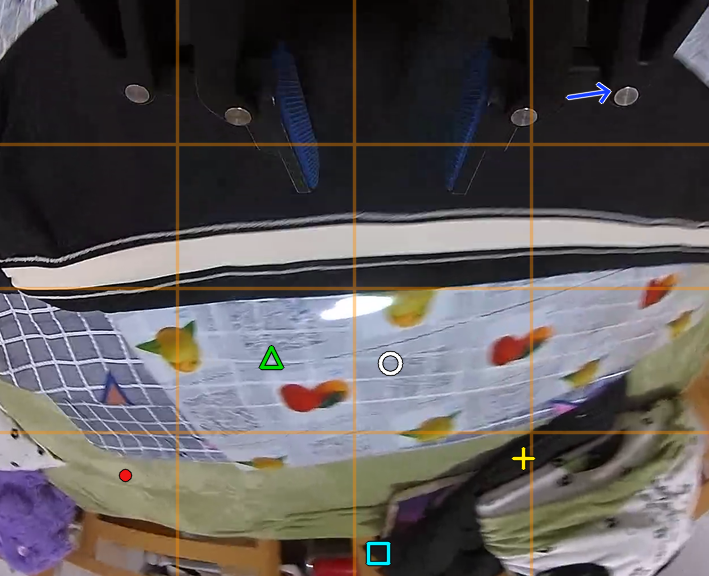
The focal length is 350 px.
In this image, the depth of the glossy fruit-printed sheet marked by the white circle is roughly 0.370 metres.
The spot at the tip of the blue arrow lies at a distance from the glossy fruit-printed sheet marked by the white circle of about 0.340 metres.
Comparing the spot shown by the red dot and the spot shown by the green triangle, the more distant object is the spot shown by the red dot.
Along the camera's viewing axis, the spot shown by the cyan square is 0.637 metres out.
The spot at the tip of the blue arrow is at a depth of 0.056 metres.
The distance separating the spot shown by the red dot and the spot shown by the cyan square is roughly 0.589 metres.
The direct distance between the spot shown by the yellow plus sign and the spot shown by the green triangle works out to 0.490 metres.
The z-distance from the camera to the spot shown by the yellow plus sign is 0.530 metres.
